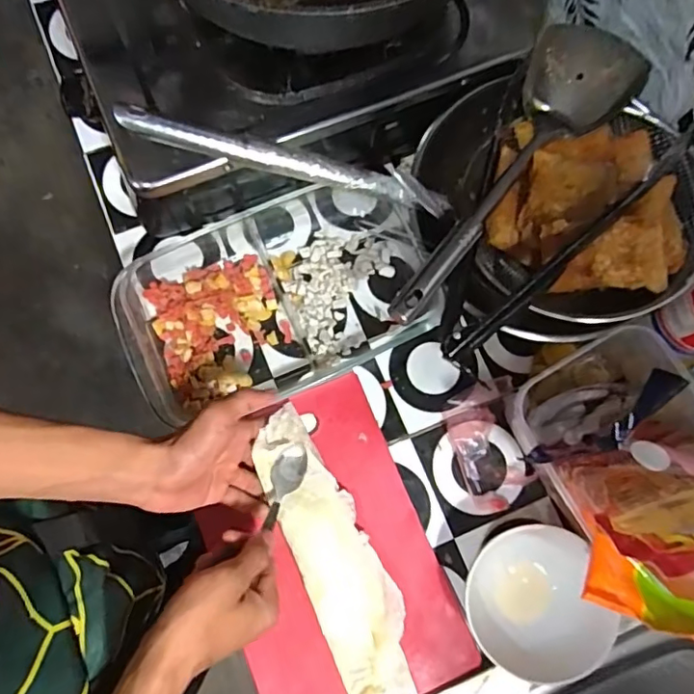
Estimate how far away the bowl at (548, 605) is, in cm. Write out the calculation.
Edge pixels: (542, 524), (542, 684)
True size ≈ 13.4 cm
Size in pixels = 684 - 524 = 160 px
Focal length ≈ 550 px
Depth = focal length × true size / size in pixels = 550 × 13.4 / 160 = 46.1 cm
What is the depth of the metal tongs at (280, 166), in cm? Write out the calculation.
Edge pixels: (114, 116), (447, 201)
True size ≈ 27.6 cm
Size in pixels = √((447 - 114)² + (201 - 116)²) = 344 px
Depth = focal length × true size / size in pixels = 550 × 27.6 / 344 = 44.1 cm
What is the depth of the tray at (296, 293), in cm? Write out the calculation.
Edge pixels: (126, 359), (419, 242)
True size ≈ 30.1 cm
Size in pixels = √((419 - 126)² + (359 - 242)²) = 315 px
Depth = focal length × true size / size in pixels = 550 × 30.1 / 315 = 52.6 cm
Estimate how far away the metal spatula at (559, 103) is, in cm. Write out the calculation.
Edge pixels: (642, 55), (388, 310)
True size ≈ 30.2 cm
Size in pixels = √((642 - 388)² + (310 - 55)²) = 360 px
Depth = focal length × true size / size in pixels = 550 × 30.2 / 360 = 46.1 cm
